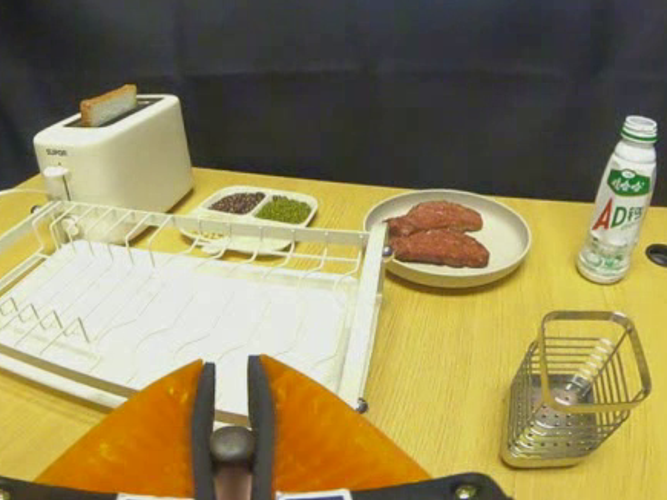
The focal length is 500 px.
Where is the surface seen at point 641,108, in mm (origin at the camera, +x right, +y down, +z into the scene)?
(473, -208, 622)

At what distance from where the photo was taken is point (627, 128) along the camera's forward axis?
0.433m

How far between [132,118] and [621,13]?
2.330 ft

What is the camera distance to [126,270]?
1.778 feet

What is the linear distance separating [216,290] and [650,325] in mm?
466

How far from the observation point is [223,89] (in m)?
0.778

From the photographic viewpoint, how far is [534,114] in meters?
0.679

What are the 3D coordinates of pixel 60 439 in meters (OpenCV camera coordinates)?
(-0.197, 0.180, 0.325)

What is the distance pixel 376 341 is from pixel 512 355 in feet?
0.424

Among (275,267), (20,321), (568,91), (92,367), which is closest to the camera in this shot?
(92,367)

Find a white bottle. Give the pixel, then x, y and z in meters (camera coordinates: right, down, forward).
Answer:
[618,200], at (0.300, -0.043, 0.463)

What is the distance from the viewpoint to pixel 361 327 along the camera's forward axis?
360mm

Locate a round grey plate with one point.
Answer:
(508,236)

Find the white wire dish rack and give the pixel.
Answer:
(146, 305)

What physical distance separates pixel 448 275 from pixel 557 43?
416 millimetres

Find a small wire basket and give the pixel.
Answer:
[575,390]

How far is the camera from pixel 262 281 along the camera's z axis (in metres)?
0.536

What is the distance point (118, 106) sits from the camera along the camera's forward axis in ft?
2.009

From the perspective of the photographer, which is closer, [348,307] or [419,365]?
[419,365]

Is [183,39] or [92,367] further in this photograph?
[183,39]

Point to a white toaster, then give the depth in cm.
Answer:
(115, 157), 55.4 cm

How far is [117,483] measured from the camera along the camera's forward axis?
8.1 cm
